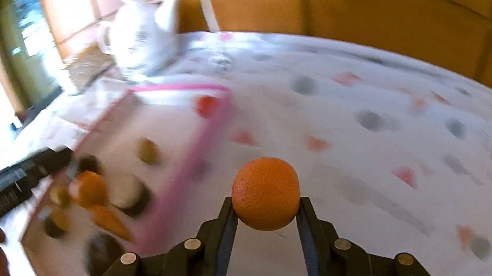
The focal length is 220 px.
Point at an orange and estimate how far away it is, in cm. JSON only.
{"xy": [266, 192], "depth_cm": 9.8}
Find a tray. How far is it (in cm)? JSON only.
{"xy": [160, 112], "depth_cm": 28.0}
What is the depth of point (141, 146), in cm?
20.9
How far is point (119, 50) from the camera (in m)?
0.344
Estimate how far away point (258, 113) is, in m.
0.261
